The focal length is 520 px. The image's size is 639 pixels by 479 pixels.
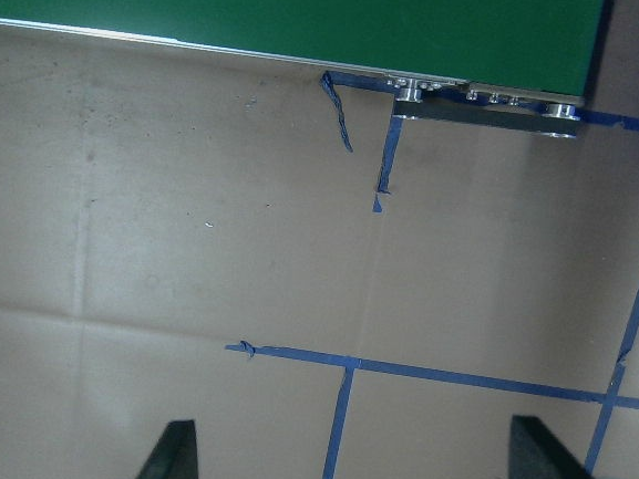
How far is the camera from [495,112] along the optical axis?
352 millimetres

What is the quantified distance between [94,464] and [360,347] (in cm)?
27.6

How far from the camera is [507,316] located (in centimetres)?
45.0

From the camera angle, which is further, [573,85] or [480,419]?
[480,419]

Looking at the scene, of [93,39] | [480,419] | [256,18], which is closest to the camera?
[256,18]

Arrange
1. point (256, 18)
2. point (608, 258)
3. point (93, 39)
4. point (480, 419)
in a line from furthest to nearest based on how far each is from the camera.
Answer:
point (480, 419) > point (608, 258) > point (93, 39) > point (256, 18)

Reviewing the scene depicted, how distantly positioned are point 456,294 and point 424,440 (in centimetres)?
14.3

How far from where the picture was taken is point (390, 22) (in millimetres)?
335

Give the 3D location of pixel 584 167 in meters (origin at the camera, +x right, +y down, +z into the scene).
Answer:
(0.216, -0.059, 0.424)

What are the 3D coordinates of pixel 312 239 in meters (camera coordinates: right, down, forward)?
(-0.006, 0.000, 0.437)

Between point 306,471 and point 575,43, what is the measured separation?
41.5 centimetres

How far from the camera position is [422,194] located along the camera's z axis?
0.429 metres

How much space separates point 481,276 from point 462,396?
11.3cm

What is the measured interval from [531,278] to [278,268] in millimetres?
216

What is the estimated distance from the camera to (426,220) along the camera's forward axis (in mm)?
433

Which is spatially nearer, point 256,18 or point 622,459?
point 256,18

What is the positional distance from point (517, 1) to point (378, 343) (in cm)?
28.4

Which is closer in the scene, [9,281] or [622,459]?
[9,281]

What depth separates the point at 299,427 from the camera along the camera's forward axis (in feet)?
1.550

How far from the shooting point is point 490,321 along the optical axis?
1.481 ft

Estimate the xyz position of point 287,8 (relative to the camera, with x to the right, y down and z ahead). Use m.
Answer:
(-0.021, -0.149, 0.333)

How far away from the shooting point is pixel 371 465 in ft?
1.574

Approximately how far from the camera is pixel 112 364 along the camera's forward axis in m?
0.460
